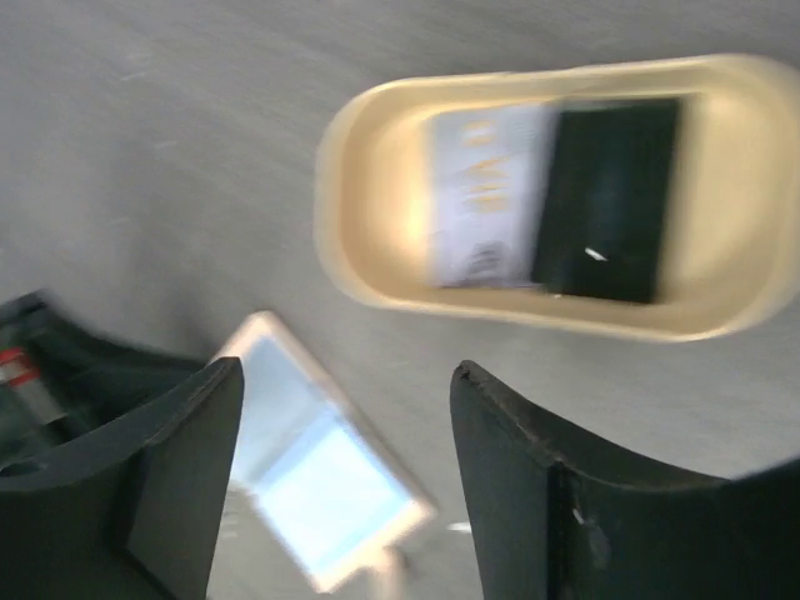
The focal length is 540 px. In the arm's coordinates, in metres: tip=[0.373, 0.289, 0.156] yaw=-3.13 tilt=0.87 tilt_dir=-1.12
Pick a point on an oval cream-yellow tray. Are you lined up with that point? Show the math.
Oval cream-yellow tray: pixel (759, 134)
Where the gripper would land, going straight down: (471, 316)
Error right in the picture: about 0.114 m
Error up in the picture: about 0.080 m
Picture right, in the arm's axes = (cos(yaw), sin(yaw)) = (cos(-3.13), sin(-3.13)) = (-1.000, -0.012)
Picture up, in the arm's axes = (-sin(yaw), cos(yaw)) = (0.012, -1.000)
Move = error right * picture right + error up * picture up = 0.114 * (-1.000, -0.012) + 0.080 * (0.012, -1.000) = (-0.113, -0.081) m
Goal = tip + move = (0.373, 0.289) + (-0.113, -0.081) = (0.260, 0.208) m
Length of the move = sqrt((-0.113)^2 + (-0.081)^2) = 0.139 m
Lined up (within 0.02 m)? 0.139 >= 0.02, so no
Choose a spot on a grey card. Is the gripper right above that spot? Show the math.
Grey card: pixel (490, 143)
Where the gripper would land, going straight down: (471, 316)
Error right in the picture: about 0.007 m
Error up in the picture: about 0.085 m
Picture right, in the arm's axes = (cos(yaw), sin(yaw)) = (cos(-3.13), sin(-3.13)) = (-1.000, -0.012)
Picture up, in the arm's axes = (-sin(yaw), cos(yaw)) = (0.012, -1.000)
Move = error right * picture right + error up * picture up = 0.007 * (-1.000, -0.012) + 0.085 * (0.012, -1.000) = (-0.006, -0.085) m
Goal = tip + move = (0.373, 0.289) + (-0.006, -0.085) = (0.367, 0.204) m
Length of the move = sqrt((-0.006)^2 + (-0.085)^2) = 0.085 m
Lined up (within 0.02 m)? 0.085 >= 0.02, so no
